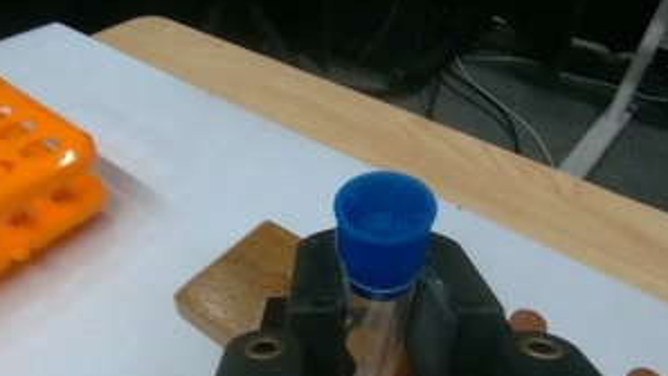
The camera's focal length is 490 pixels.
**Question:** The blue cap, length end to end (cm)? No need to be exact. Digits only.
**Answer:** 2

